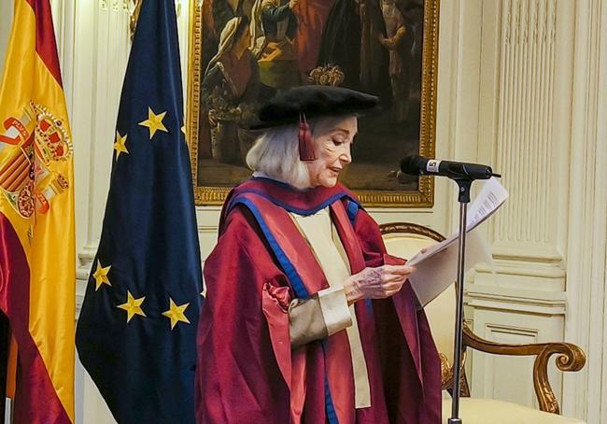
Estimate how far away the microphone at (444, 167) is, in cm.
550.6
